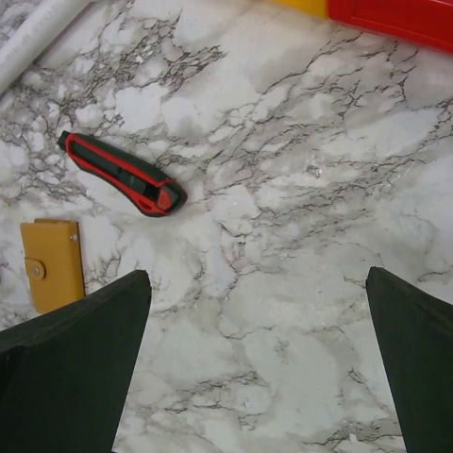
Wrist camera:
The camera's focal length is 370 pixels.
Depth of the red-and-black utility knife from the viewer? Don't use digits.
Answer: Three hundred fourteen millimetres
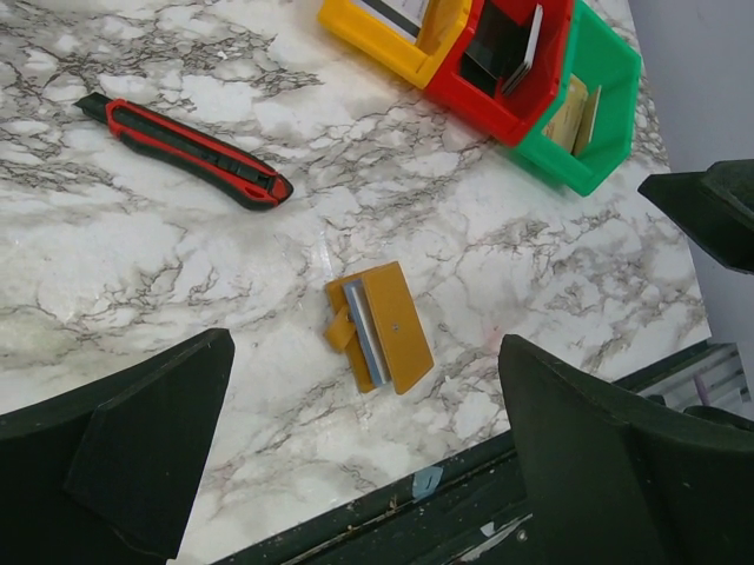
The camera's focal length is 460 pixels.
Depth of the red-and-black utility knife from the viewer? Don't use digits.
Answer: Three hundred sixty-eight millimetres
